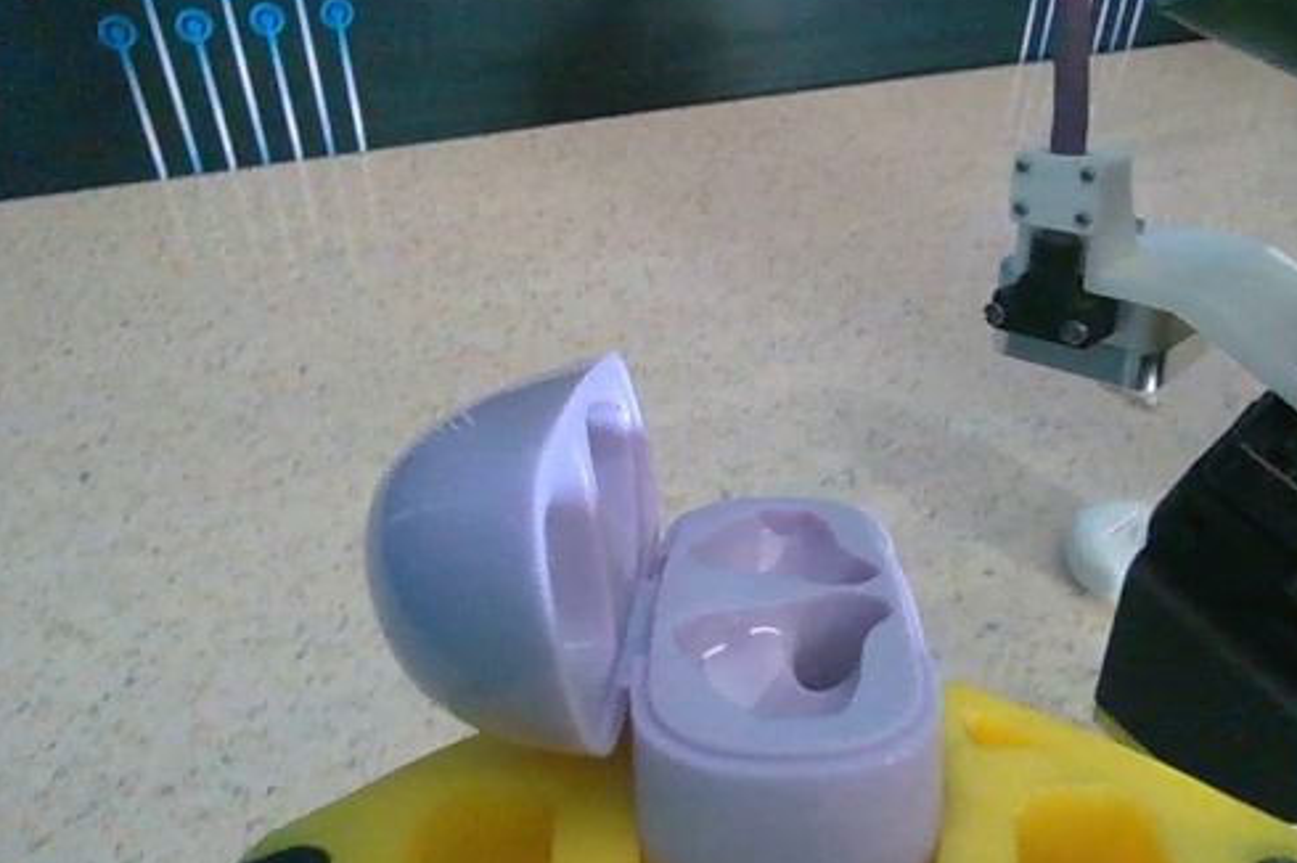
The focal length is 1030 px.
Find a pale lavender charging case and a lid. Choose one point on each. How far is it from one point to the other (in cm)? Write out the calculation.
Pale lavender charging case: pixel (755, 634), depth ≈ 7.5 cm
Lid: pixel (514, 522), depth ≈ 5.9 cm
Difference in the image plane ≈ 1.7 cm
Depth difference = 7.5 − 5.9 = 1.6 cm
Total distance = √(difference in the image plane² + depth difference²) = √(1.7² + 1.6²) = 2.3 cm
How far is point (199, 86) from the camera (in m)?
0.58
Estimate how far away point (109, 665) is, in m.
0.35
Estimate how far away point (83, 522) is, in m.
0.39
